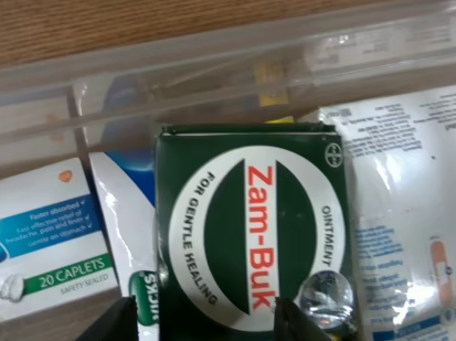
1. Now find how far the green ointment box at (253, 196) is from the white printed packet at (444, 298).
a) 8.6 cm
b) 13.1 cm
a
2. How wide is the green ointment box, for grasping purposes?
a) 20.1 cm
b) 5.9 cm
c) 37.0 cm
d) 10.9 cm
b
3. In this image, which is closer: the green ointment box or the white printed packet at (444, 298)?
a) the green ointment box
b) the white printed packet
a
